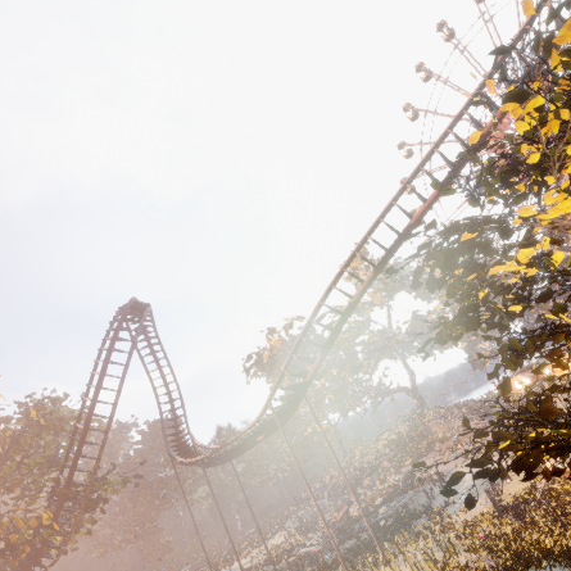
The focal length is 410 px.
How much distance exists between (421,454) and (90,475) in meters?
41.2

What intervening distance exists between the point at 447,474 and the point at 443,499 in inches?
300

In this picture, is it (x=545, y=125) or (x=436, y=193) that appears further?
(x=436, y=193)

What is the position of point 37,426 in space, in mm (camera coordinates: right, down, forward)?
(-18523, 10801, 31279)

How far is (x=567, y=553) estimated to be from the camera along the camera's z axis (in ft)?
33.9

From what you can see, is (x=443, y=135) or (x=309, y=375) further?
(x=309, y=375)

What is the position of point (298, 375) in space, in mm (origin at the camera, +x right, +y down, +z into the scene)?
(706, 4458, 19705)

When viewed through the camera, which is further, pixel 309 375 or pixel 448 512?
pixel 448 512

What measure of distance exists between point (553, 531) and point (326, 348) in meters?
11.5

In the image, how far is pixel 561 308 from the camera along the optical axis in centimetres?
511

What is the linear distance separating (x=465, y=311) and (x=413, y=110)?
66364mm

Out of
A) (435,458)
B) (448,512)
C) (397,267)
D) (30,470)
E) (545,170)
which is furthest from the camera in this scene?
(397,267)

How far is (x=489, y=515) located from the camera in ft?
58.3

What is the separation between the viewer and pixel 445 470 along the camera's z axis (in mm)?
33504

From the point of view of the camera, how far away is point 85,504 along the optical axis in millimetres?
27911

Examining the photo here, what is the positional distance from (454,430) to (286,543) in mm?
25484

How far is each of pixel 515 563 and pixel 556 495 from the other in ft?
27.3

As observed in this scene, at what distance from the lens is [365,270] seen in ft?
248

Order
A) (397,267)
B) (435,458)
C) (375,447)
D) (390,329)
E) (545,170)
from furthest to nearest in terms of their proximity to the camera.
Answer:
(397,267)
(390,329)
(375,447)
(435,458)
(545,170)

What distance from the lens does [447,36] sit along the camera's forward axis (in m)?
57.0

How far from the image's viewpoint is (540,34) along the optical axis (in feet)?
14.7

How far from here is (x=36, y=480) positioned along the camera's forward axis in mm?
30085

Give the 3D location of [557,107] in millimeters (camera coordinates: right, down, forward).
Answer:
(2704, -1742, 4053)
